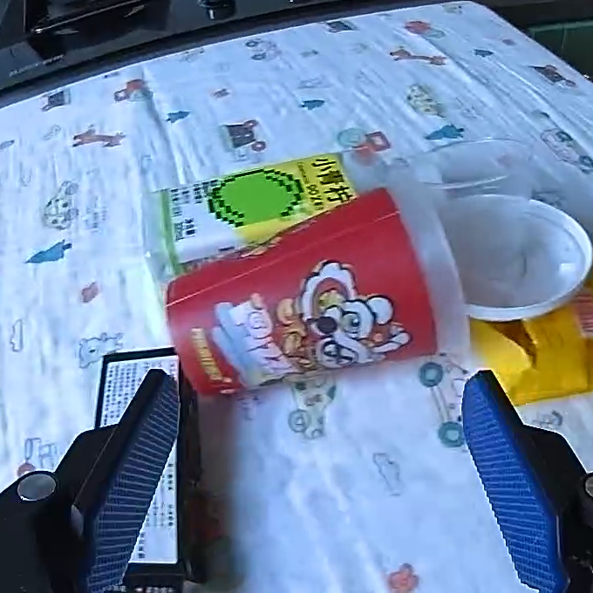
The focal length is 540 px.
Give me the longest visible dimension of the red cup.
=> The length of the red cup is about 11.6 cm.
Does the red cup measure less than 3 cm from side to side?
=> No
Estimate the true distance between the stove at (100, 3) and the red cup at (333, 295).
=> The red cup at (333, 295) lies at a distance from the stove at (100, 3) of about 62.5 cm.
